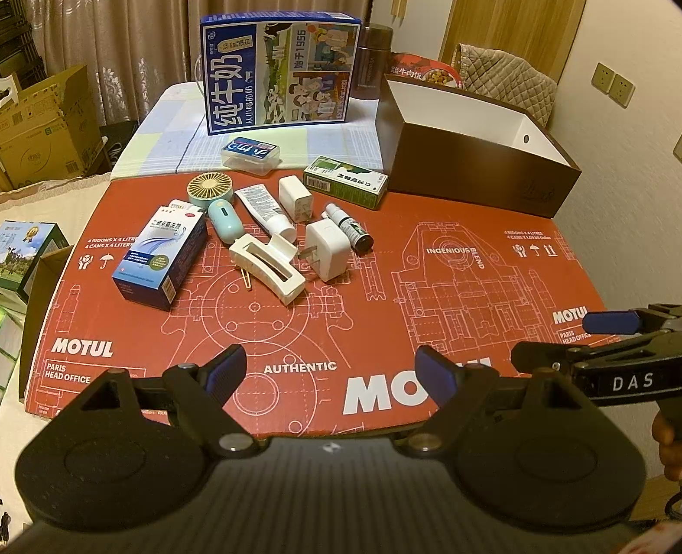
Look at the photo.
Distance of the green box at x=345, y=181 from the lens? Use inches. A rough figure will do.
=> It's about 17 inches away.
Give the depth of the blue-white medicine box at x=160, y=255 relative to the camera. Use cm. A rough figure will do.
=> I'd say 30 centimetres.
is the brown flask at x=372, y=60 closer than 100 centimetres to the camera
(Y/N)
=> Y
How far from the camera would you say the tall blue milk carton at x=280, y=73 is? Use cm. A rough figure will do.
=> Looks like 48 centimetres.
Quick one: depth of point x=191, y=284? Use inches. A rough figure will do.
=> Around 13 inches.
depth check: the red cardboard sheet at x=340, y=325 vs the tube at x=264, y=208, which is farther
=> It's the tube.
